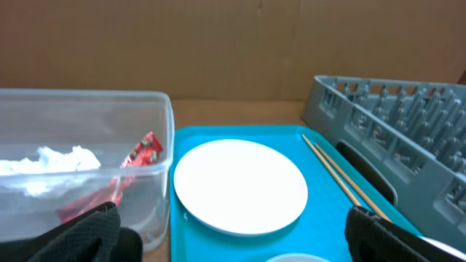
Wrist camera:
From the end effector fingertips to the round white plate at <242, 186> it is 10 inches.
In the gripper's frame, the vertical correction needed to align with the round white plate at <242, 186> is 6 inches down.
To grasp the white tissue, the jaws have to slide left.
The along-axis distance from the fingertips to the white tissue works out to 7 inches.
